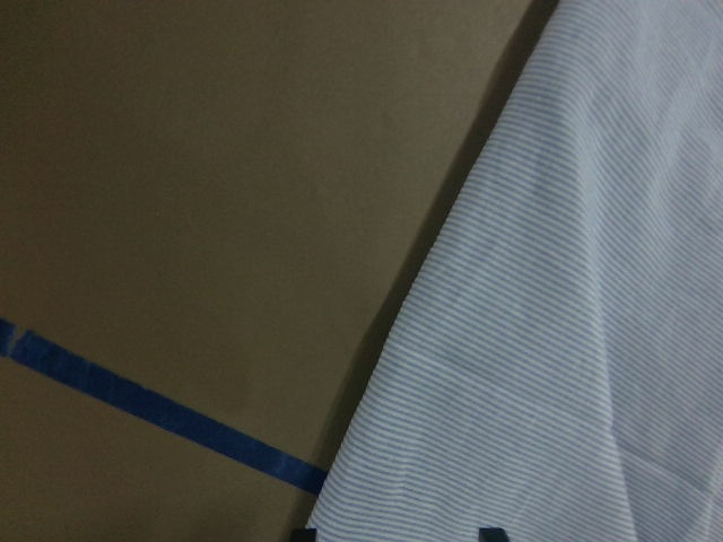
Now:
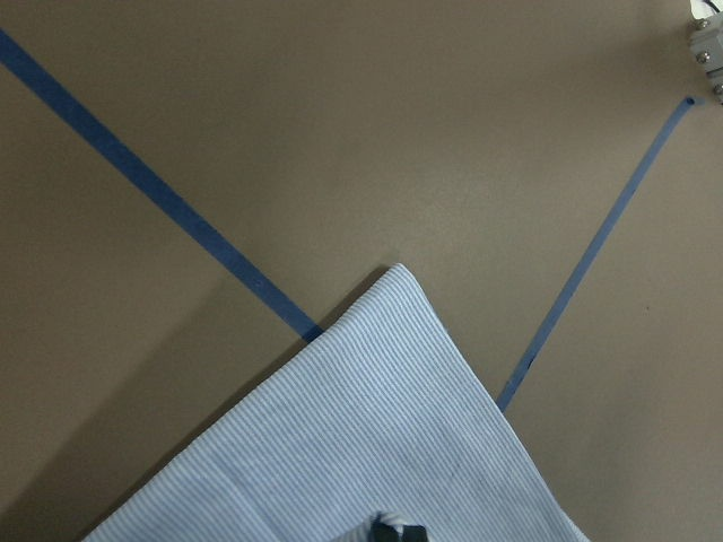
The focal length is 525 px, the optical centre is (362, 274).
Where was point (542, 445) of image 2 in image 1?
out of view
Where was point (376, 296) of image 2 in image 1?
out of view
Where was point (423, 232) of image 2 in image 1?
out of view
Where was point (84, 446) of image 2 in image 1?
out of view
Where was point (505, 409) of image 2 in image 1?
out of view
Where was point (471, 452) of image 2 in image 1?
out of view
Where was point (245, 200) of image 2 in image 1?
out of view
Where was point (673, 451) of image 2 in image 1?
out of view
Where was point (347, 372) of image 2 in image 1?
out of view
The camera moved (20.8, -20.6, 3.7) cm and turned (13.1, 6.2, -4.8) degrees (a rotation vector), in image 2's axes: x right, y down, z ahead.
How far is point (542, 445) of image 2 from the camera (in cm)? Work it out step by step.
Same point in image 1: out of view, so can't triangulate
Estimated depth: about 33.7 cm
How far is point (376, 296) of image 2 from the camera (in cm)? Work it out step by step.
Same point in image 1: out of view, so can't triangulate
Estimated depth: about 28.0 cm
